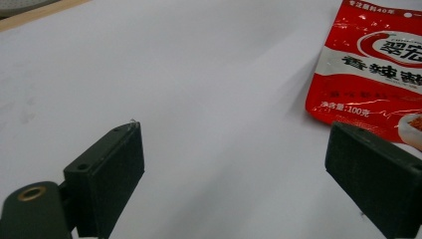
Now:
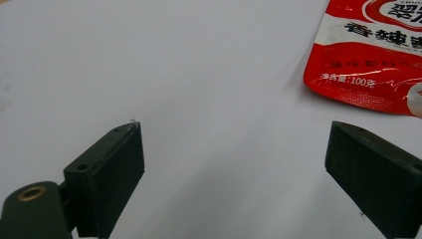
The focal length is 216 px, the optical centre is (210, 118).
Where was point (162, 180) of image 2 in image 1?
[174, 194]
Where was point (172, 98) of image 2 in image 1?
[184, 117]
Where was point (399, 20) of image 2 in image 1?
[390, 56]
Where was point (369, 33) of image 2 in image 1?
[364, 66]
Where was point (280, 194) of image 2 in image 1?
[283, 212]
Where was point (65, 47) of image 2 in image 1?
[85, 65]
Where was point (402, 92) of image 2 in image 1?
[393, 121]
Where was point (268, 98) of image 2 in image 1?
[272, 121]
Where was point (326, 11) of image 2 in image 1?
[326, 44]
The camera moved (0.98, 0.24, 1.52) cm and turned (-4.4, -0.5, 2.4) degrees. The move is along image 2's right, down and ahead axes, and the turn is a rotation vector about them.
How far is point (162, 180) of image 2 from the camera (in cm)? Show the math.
Match in image 1: (174, 194)
Lens distortion: small
Without the rotation = (174, 194) rotated by (4.4, 0.5, -2.4) degrees = (180, 177)
Shift in x = 180 − 162 = 18 px
Pixels from centre = 180 − 210 = -30 px
Depth = (focal length × move right − pixels from centre × move ahead) / shift = (216 × 0.98 − (-30) × 1.52) / 18 = (211.68 − (-45.6)) / 18 = 257.28 / 18 = 14.3 cm
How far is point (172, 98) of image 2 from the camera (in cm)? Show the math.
Match in image 1: (184, 117)
Lens distortion: small
Without the rotation = (184, 117) rotated by (4.4, 0.5, -2.4) degrees = (185, 101)
Shift in x = 185 − 172 = 13 px
Pixels from centre = 185 − 210 = -25 px
Depth = (focal length × move right − pixels from centre × move ahead) / shift = (216 × 0.98 − (-25) × 1.52) / 13 = (211.68 − (-38)) / 13 = 249.68 / 13 = 19.2 cm
